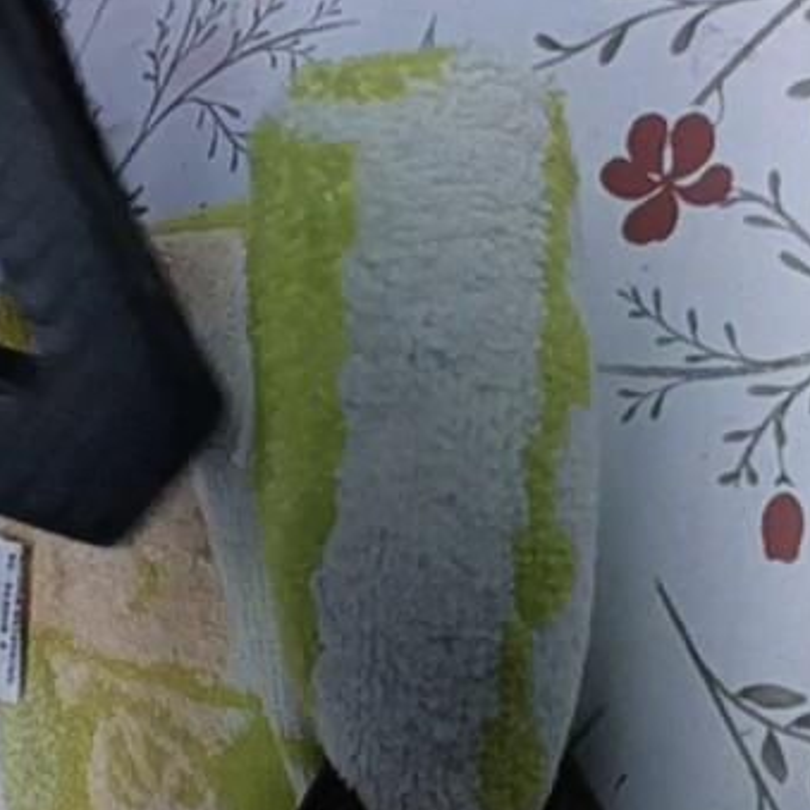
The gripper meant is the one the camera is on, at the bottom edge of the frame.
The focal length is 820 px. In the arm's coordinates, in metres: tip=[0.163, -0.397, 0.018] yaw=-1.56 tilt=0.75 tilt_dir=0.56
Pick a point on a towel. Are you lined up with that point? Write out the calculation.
Towel: pixel (373, 569)
Spot straight below the gripper: (452, 773)
Offset right in the picture: about 0.003 m
Offset up in the picture: about 0.029 m
Picture right, in the arm's axes = (cos(yaw), sin(yaw)) = (cos(-1.56), sin(-1.56)) = (0.011, -1.000)
Picture up, in the arm's axes = (-sin(yaw), cos(yaw)) = (1.000, 0.011)
Move = offset right * picture right + offset up * picture up = 0.003 * (0.011, -1.000) + 0.029 * (1.000, 0.011) = (0.029, -0.003) m
New position = tip + move = (0.163, -0.397) + (0.029, -0.003) = (0.192, -0.400) m
Length of the move = sqrt(0.029^2 + (-0.003)^2) = 0.029 m
Lined up (within 0.02 m)? 0.029 >= 0.02, so no
